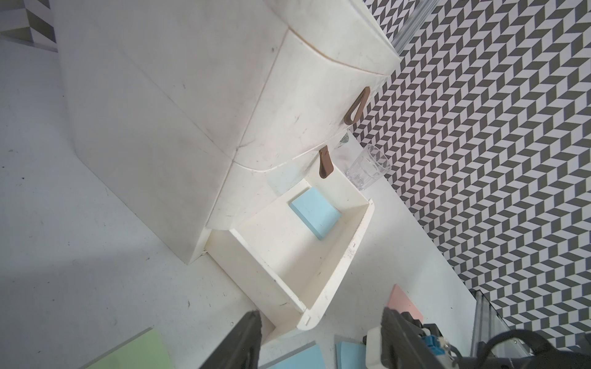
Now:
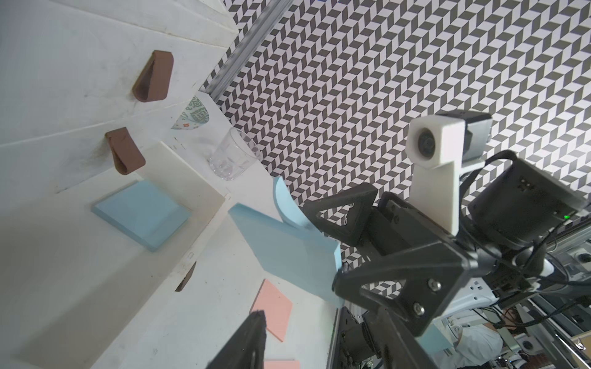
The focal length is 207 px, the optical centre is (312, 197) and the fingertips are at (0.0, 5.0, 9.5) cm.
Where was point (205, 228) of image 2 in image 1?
[359, 226]
